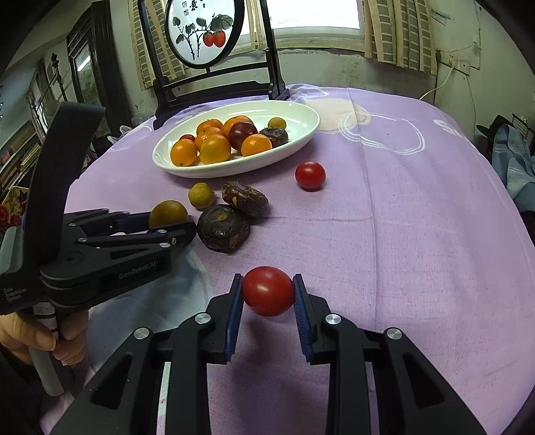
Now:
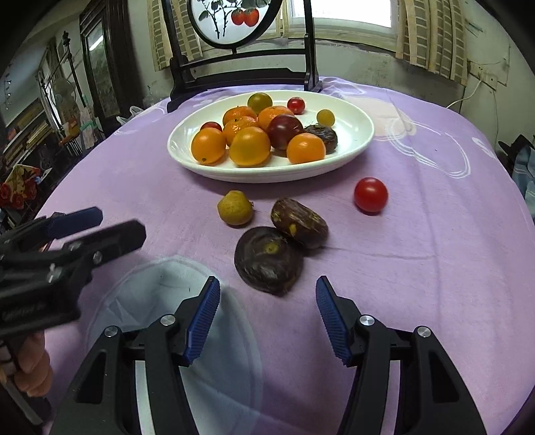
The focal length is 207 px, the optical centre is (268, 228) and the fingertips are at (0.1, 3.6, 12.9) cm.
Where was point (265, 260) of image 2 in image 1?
[216, 224]
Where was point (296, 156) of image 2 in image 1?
[247, 152]
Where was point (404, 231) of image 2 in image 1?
[343, 200]
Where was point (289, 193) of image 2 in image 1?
[244, 181]
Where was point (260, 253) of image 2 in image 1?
[213, 220]
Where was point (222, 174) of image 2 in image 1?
[192, 172]
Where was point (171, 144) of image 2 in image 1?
[155, 155]
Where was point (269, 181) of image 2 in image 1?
[228, 174]
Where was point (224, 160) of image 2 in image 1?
[197, 163]
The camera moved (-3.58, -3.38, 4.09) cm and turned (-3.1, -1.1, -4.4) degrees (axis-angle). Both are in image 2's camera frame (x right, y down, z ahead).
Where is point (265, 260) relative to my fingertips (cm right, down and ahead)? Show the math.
Same point in image 1: (216, 224)
Lens distortion: small
Without the rotation = (216, 224) rotated by (3.1, 1.1, 4.4) degrees = (221, 209)
Parallax in y = 209 - 260 = -51 px
Pixels from centre = 209 - 228 = -19 px
Depth = (focal length · move down - pixels from centre · move ahead) / parallax = (207 · (-3.38) - (-19) · 4.09) / (-51) = (-699.66 - (-77.71)) / (-51) = -621.95 / (-51) = 12.2 cm
Right of the camera = (x - centre x) · depth / focal length = (265 - 268) · 12.2 / 207 = -0.2 cm
Down from the camera = (y - centre y) · depth / focal length = (260 - 228) · 12.2 / 207 = 1.9 cm
Offset = (right, down, depth) - fingertips = (-0.2, 1.9, 12.2) - (0.1, 3.6, 12.9) = (-0.3, -1.7, -0.7) cm
If I closed now, would that point be between the fingertips? no
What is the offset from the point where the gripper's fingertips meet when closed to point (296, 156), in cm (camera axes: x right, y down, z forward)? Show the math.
Same point in image 1: (247, 152)
Lens distortion: small
Without the rotation = (247, 152) rotated by (3.1, 1.1, 4.4) degrees = (257, 138)
Parallax in x = 257 - 296 = -39 px
Pixels from centre = 257 - 268 = -11 px
Depth = (focal length · move right - pixels from centre · move ahead) / parallax = (207 · (-3.58) - (-11) · 4.09) / (-39) = (-741.06 - (-44.99)) / (-39) = -696.07 / (-39) = 17.8 cm
Right of the camera ≈ 2.5 cm
Down from the camera ≈ -6.5 cm
Offset = (right, down, depth) - fingertips = (2.5, -6.5, 17.8) - (0.1, 3.6, 12.9) = (2.4, -10.1, 4.9) cm
If I closed now, would that point be between the fingertips? no
